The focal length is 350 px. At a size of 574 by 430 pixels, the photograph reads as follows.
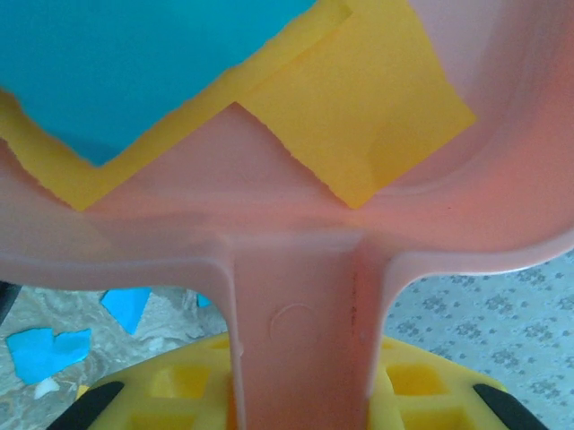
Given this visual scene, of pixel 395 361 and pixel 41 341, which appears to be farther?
pixel 41 341

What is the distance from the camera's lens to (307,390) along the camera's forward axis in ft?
0.22

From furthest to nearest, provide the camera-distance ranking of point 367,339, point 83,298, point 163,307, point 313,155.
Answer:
point 163,307
point 83,298
point 313,155
point 367,339

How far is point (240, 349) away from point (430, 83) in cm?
6.9

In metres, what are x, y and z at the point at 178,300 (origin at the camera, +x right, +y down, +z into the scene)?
(-0.157, 0.119, 0.491)

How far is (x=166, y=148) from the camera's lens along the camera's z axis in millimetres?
76

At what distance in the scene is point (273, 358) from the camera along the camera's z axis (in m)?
0.06

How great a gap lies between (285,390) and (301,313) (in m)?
0.02

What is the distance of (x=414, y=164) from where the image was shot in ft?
0.27

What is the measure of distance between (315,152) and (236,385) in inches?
1.99

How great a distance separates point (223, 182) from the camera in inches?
3.25

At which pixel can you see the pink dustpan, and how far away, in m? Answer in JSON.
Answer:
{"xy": [296, 269], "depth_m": 0.061}

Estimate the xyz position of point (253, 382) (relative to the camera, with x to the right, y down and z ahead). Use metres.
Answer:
(-0.007, 0.031, 0.065)

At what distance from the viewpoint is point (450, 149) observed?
0.09m

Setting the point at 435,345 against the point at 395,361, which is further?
the point at 435,345

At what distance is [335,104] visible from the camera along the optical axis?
78 millimetres

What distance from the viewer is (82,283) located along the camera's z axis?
0.05 metres

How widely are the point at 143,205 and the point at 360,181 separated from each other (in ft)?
0.16
